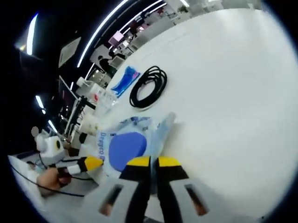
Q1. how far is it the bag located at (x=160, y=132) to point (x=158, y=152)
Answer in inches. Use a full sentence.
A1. The vector from the bag located at (x=160, y=132) to point (x=158, y=152) has a length of 1.0 inches.

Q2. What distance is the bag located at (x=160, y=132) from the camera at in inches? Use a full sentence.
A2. From where the picture was taken, the bag located at (x=160, y=132) is about 4.6 inches away.

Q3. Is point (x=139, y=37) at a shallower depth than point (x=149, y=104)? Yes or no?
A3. no

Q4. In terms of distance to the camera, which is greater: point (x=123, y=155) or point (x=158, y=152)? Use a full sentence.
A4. Seen from the camera, of point (x=123, y=155) and point (x=158, y=152) the further one is point (x=123, y=155).

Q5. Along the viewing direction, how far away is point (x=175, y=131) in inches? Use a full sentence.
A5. From the viewpoint of this photo, point (x=175, y=131) is 5.0 inches away.

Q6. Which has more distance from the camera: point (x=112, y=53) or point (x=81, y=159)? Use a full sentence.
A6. Comparing how far point (x=81, y=159) and point (x=112, y=53) are from the camera, the farther is point (x=112, y=53).

